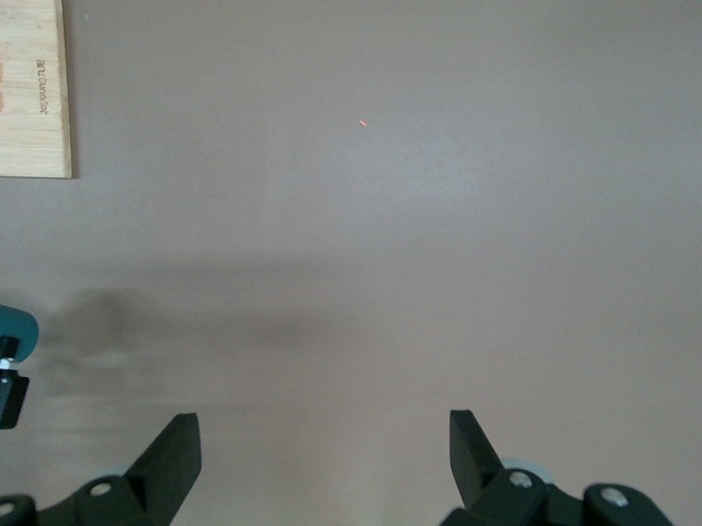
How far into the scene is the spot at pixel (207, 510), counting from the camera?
67.3cm

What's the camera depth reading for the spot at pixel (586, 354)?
64.2cm

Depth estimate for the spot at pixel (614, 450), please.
66.3cm

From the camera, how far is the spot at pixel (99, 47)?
57.9cm

